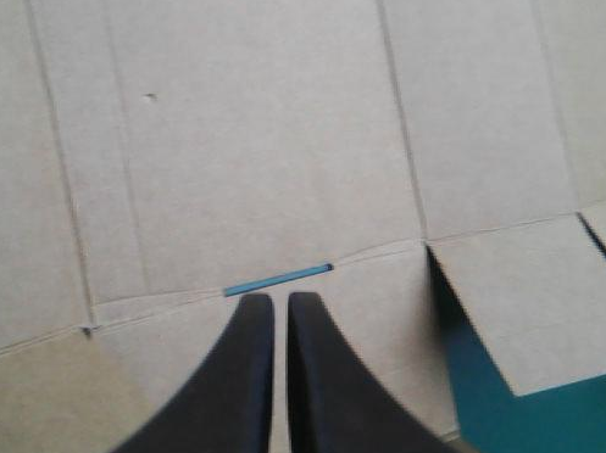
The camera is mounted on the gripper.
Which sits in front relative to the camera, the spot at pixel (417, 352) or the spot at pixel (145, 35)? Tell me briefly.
The nearer one is the spot at pixel (145, 35).
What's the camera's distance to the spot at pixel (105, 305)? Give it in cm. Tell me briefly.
Its depth is about 25.4 centimeters.
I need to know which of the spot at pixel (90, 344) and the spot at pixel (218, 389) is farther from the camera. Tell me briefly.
The spot at pixel (90, 344) sits farther back.
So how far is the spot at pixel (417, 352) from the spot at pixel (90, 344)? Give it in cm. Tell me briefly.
Somewhere around 16.8 centimeters.
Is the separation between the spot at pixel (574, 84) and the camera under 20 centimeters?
Nope.
